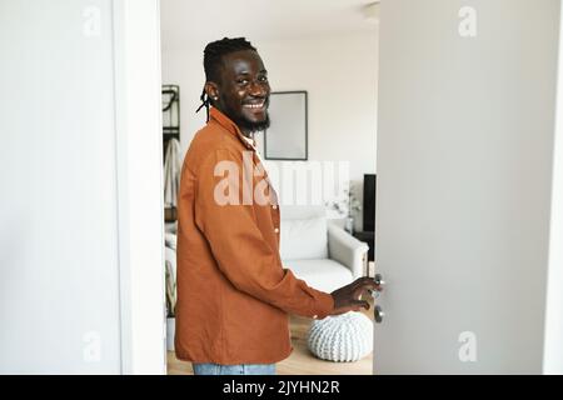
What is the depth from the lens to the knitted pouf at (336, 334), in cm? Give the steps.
Opposite edges: (307, 337), (373, 337)
True span across the line of sight ≈ 35.6 cm
Apparent span = 373 - 307 = 66 px
Focal length ≈ 540 px
Distance = focal length · true span / apparent span = 540 · 35.6 / 66 = 291.3 cm
